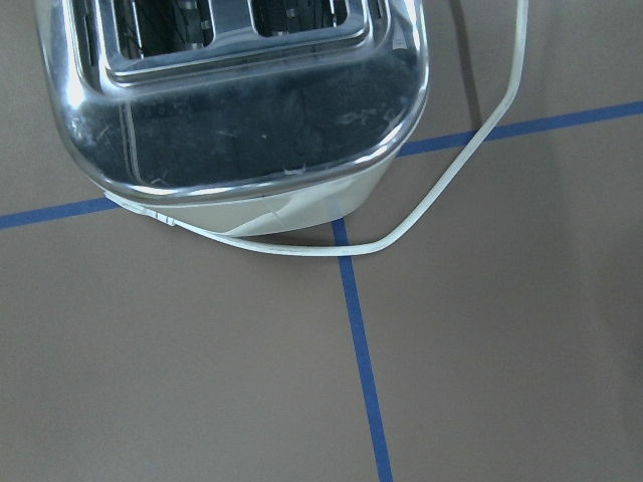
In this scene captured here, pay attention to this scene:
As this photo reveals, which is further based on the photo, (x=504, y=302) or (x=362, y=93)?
(x=504, y=302)

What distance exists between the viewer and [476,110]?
368 millimetres

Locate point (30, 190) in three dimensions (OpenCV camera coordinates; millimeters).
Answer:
(-228, -41, 365)

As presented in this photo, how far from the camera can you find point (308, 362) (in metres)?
0.356

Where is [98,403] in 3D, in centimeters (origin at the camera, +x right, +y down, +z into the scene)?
(-16.9, 12.2, 35.4)

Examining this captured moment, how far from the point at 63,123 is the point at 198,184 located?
2.30 inches

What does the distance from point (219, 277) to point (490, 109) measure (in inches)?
9.86

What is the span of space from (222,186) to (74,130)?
0.061 m

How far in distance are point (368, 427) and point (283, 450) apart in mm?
66

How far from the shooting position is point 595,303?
35.8 cm

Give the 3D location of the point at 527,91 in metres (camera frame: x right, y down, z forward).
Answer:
(0.164, -0.120, 0.369)

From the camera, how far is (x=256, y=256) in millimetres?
361

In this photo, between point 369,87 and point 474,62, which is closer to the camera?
point 369,87

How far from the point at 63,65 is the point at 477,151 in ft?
0.950

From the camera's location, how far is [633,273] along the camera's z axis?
1.180ft

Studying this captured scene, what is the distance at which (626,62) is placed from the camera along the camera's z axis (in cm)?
37.1

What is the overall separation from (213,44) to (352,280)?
0.714ft

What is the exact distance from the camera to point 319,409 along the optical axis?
1.160 ft

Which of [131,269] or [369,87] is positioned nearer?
[369,87]

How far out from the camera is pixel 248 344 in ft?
1.170

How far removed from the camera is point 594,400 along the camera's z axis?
0.353 metres
